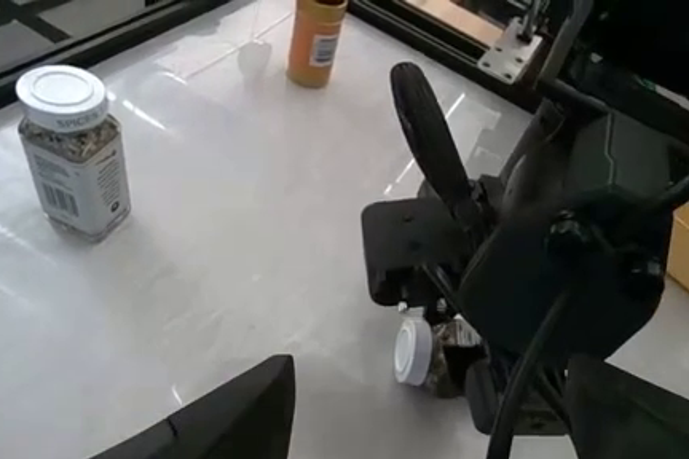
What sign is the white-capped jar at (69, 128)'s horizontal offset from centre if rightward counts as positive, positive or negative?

negative

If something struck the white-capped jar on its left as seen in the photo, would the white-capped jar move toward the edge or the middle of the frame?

the middle

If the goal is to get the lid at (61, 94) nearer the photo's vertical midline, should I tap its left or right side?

left

